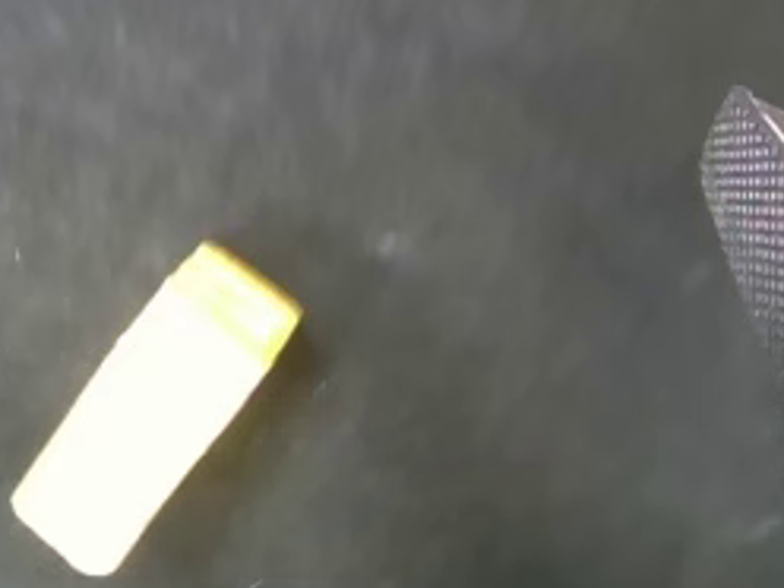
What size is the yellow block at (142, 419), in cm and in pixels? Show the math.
Actual size ~ 7.3 cm
Edge pixels: (48, 543), (254, 275)
Size in the image = sqrt((254 - 48)**2 + (543 - 275)**2) = 338 px
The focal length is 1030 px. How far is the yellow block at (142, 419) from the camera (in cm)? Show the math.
Distance from the camera = focal length * actual size / size in the image = 1030 * 7.3 / 338 = 22.2 cm
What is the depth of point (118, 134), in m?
0.233
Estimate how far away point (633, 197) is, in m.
0.207
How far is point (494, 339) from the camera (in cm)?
22.0
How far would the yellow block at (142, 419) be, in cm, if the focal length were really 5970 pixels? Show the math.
Distance from the camera = focal length * actual size / size in the image = 5970 * 7.3 / 338 = 128.9 cm
